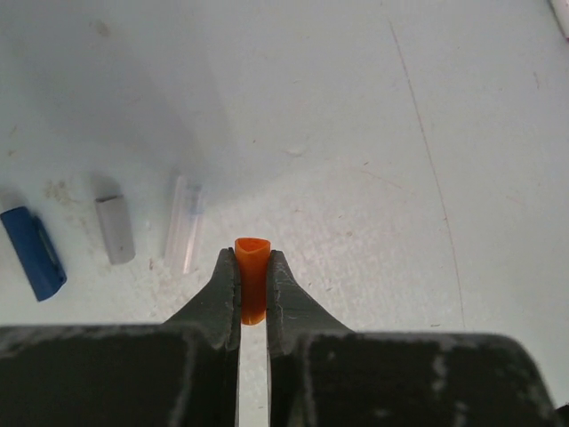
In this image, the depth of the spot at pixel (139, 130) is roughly 163 millimetres.
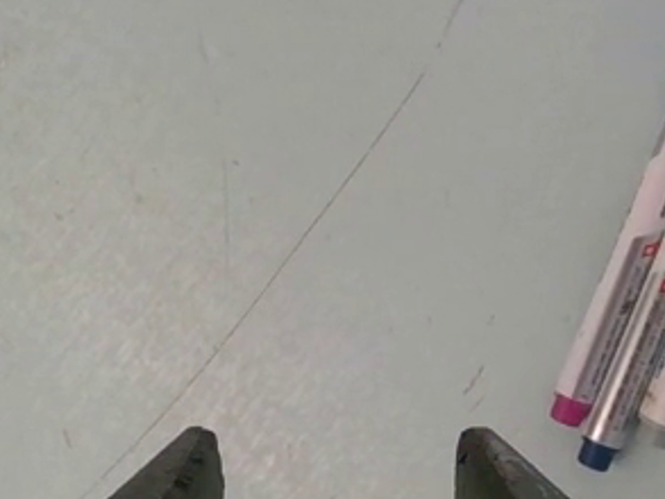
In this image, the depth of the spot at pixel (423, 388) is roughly 281 millimetres.
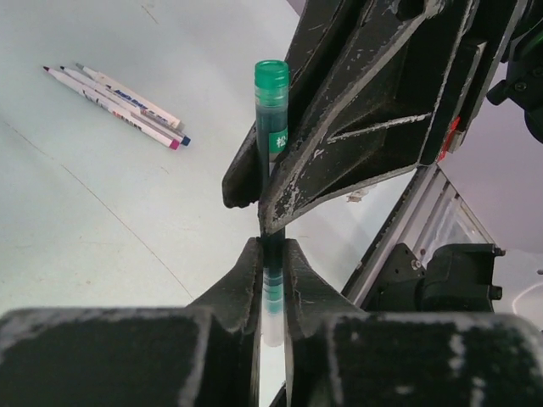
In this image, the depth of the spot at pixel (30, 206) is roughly 289 millimetres.
